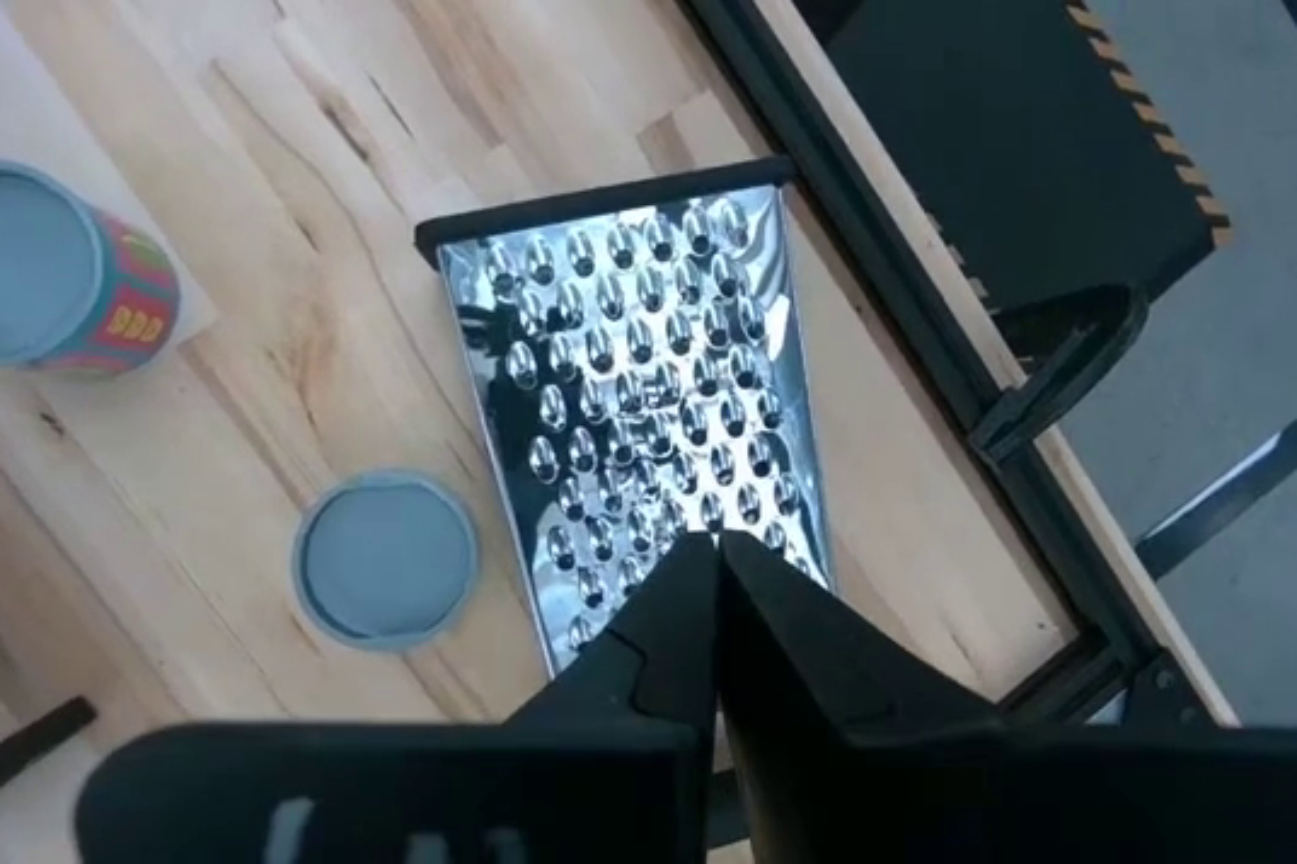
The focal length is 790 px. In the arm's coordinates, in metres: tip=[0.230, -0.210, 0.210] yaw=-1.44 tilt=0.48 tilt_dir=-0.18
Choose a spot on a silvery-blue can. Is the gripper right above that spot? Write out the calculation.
Silvery-blue can: at (22, 281)
Going straight down, the gripper lands at: (600, 531)
Error right in the picture ≈ -0.188 m
Error up in the picture ≈ 0.079 m
Picture right, in the arm's axes = (cos(yaw), sin(yaw)) = (cos(-1.44), sin(-1.44)) = (0.130, -0.991)
Picture up, in the arm's axes = (-sin(yaw), cos(yaw)) = (0.991, 0.130)
Move = error right · picture right + error up · picture up = -0.188 · (0.130, -0.991) + 0.079 · (0.991, 0.130) = (0.054, 0.197) m
New position = tip + move = (0.230, -0.210) + (0.054, 0.197) = (0.284, -0.013) m
Distance to move = √(0.054² + 0.197²) = 0.204 m
Lined up (within 0.02 m)? 0.204 ≥ 0.02, so no
